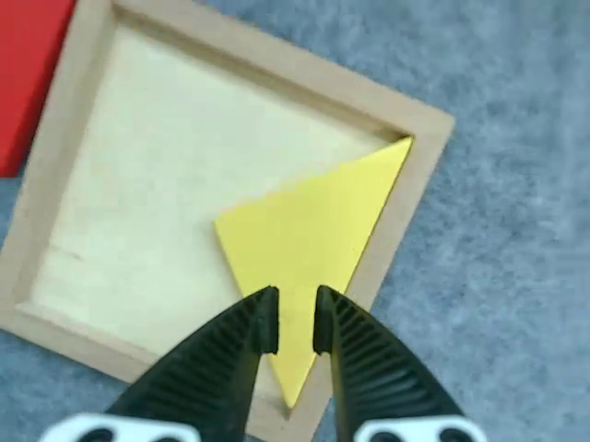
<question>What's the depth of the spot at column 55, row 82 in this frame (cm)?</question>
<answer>12.9 centimeters.</answer>
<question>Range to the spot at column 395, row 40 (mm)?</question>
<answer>132 millimeters.</answer>
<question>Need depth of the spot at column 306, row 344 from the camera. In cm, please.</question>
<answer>13.7 centimeters.</answer>
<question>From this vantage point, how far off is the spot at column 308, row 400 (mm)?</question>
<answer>139 millimeters.</answer>
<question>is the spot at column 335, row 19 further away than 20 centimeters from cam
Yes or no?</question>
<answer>No.</answer>
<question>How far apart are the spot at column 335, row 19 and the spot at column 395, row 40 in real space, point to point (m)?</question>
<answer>0.020 meters.</answer>
